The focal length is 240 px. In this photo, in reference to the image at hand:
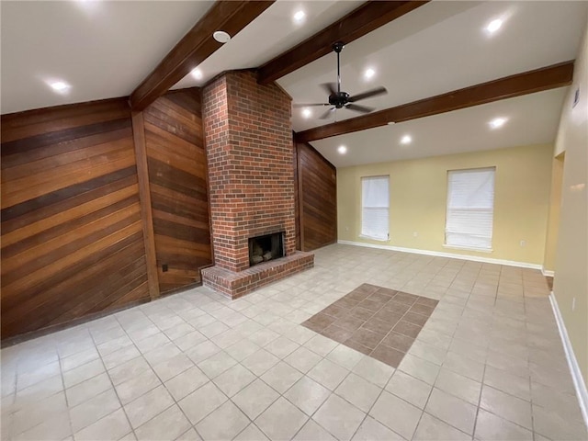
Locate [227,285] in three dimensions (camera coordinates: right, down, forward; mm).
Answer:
(-952, 925, 3404)

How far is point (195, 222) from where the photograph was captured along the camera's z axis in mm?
3826

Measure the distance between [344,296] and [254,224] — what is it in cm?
177

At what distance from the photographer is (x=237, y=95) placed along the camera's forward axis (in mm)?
3510

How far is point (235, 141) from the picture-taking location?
3541 millimetres

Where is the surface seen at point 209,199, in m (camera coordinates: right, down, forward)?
(-1.40, -0.34, 3.93)

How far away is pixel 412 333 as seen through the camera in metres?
2.48

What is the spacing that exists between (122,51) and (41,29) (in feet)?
2.07

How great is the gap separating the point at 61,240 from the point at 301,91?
3949 mm

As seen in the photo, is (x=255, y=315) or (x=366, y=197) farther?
(x=366, y=197)

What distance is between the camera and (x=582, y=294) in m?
1.85

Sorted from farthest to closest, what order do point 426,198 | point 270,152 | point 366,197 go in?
point 366,197, point 426,198, point 270,152

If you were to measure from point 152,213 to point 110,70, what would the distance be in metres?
1.71

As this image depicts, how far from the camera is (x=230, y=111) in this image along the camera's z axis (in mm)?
3451

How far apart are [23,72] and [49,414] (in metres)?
2.54

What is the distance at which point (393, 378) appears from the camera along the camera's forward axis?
189 centimetres

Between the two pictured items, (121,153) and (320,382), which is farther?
(121,153)

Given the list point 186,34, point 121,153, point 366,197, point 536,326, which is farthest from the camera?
point 366,197

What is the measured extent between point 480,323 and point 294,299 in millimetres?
2175

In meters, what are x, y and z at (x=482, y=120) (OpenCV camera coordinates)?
(3.24, -1.71, 4.09)

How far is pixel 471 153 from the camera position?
4926mm

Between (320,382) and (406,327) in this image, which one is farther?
(406,327)

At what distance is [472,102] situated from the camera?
3.51 m
